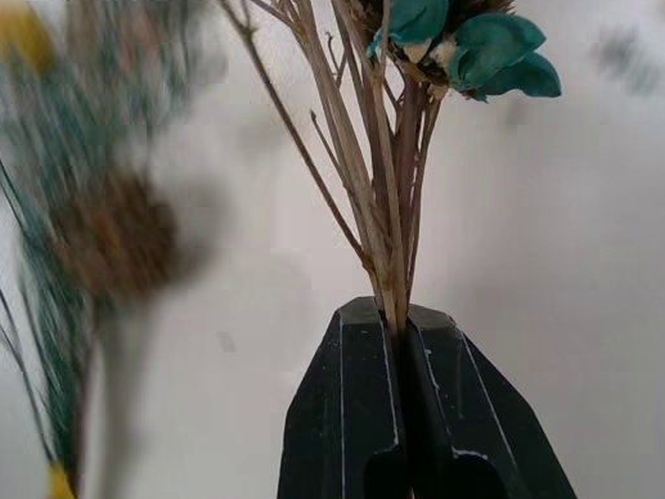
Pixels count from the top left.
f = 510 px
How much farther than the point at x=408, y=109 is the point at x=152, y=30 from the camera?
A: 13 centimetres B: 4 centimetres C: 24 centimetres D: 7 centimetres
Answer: A
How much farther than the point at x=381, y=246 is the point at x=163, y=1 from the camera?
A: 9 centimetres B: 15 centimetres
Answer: B
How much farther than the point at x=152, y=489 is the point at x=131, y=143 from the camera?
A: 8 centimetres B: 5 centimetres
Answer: B
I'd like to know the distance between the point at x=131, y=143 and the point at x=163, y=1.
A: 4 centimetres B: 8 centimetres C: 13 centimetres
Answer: B
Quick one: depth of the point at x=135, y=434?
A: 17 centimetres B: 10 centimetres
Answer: A
